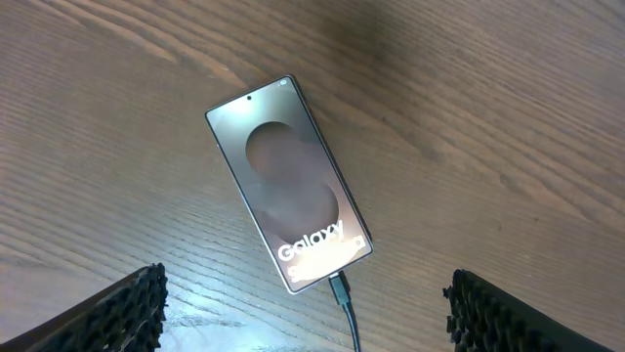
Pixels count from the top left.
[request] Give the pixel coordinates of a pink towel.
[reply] not visible
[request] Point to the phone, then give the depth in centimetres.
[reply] (x=288, y=181), 25.8cm
